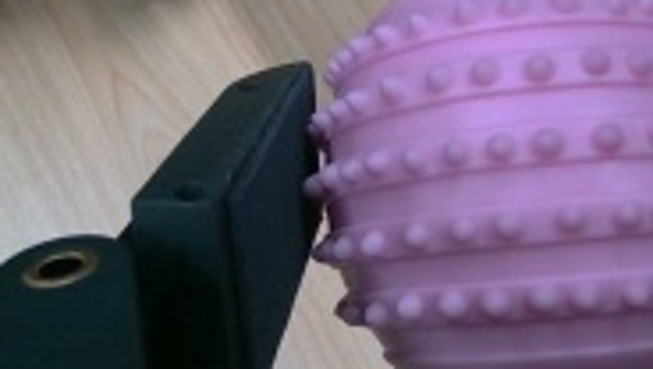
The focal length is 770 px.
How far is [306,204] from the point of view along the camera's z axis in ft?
0.332

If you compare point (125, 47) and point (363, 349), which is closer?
point (363, 349)

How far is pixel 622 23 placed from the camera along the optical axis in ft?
0.253

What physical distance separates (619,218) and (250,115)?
43 millimetres

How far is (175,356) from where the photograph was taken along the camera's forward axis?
3.18 inches

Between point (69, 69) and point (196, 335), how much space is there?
11.13 inches

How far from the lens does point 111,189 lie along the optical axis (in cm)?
31.5

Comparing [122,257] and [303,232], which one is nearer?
[122,257]

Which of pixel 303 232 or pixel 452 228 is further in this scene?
pixel 303 232

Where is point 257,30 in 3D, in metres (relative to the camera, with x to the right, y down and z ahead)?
(-0.028, -0.066, 0.331)

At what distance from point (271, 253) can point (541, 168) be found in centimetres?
3.1

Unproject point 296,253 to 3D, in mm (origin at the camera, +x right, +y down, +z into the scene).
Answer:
(-3, 8, 97)

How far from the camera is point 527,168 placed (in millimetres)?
75

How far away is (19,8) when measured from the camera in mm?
354

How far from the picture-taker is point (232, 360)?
80mm

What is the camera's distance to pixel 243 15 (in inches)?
13.18

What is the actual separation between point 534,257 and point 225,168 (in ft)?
0.104

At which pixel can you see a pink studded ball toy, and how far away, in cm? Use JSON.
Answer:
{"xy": [537, 186], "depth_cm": 7.5}
